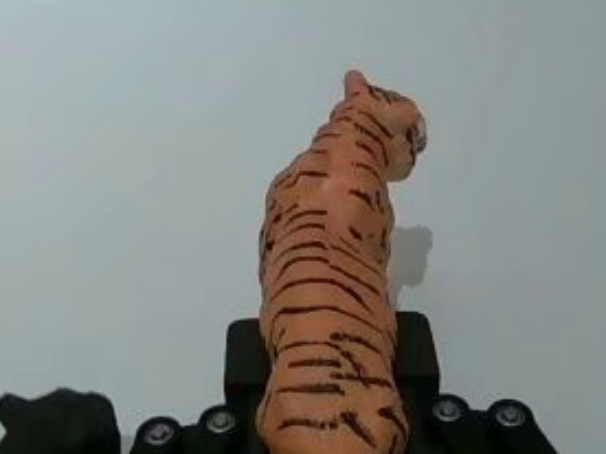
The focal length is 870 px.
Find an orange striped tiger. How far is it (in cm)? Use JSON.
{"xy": [332, 273], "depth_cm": 15.7}
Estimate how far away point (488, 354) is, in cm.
20.5
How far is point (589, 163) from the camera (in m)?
0.252
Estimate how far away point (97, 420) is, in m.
0.156
